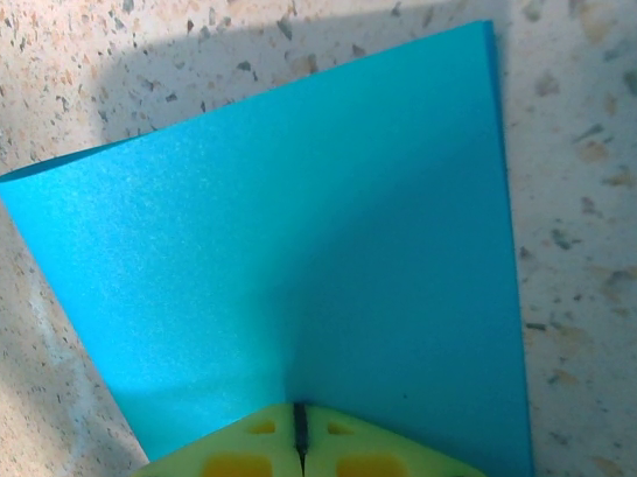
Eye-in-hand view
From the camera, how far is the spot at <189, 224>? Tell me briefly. The spot at <189, 224> sits 0.080 m from the camera.
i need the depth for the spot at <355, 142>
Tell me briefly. The spot at <355, 142> sits 0.063 m from the camera.
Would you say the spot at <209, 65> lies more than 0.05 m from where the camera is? yes
